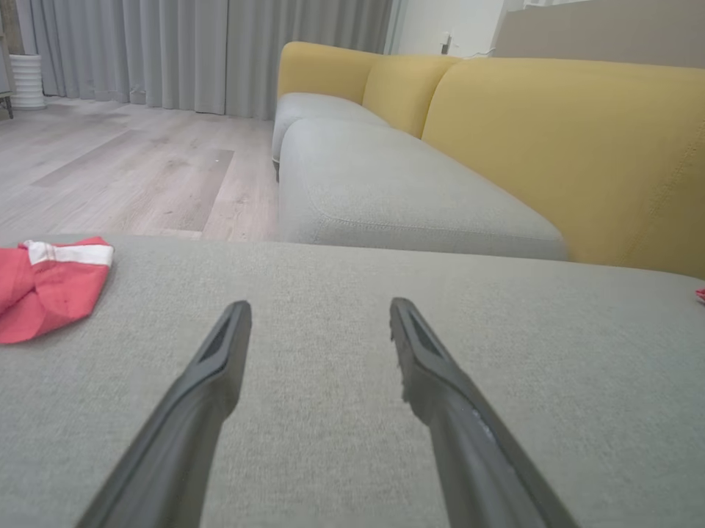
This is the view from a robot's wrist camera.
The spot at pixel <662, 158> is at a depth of 669 millimeters.
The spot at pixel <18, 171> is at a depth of 1398 millimeters.
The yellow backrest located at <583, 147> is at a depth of 825 millimeters.
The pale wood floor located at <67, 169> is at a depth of 1517 millimeters.
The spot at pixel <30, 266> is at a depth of 256 millimeters.
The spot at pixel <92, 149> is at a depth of 1805 millimeters.
